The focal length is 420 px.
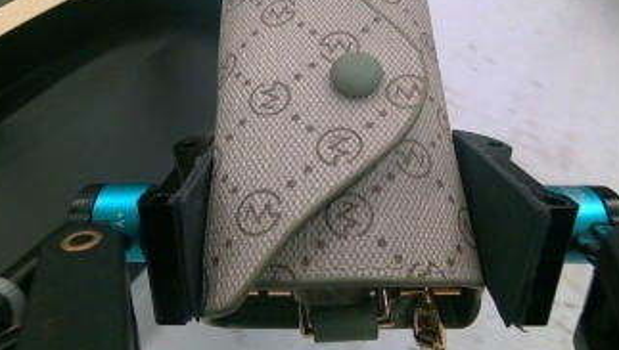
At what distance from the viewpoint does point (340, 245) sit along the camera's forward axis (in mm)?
72

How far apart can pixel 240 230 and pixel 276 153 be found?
0.050ft

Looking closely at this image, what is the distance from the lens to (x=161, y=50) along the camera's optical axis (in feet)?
0.881

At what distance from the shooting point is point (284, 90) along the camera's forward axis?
0.080 meters

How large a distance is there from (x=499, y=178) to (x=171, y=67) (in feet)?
0.754

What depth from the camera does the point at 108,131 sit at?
8.99 inches

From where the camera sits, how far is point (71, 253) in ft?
0.207

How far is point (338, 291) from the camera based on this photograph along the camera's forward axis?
3.12 inches

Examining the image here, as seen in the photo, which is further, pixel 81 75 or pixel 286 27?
pixel 81 75

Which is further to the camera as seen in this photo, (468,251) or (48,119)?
(48,119)

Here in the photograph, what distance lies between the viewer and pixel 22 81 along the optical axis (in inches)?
9.56

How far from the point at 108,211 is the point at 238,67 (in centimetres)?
3.8

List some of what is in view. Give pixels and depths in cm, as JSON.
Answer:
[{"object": "beige monogram key pouch", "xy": [330, 129], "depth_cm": 7.5}]

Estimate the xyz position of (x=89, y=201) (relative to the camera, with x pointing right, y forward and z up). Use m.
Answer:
(-0.043, 0.079, -0.005)

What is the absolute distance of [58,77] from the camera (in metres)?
0.250

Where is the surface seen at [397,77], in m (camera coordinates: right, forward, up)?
(0.017, 0.078, 0.018)

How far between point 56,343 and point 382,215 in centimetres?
5.0

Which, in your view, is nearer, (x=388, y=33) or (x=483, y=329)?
(x=388, y=33)
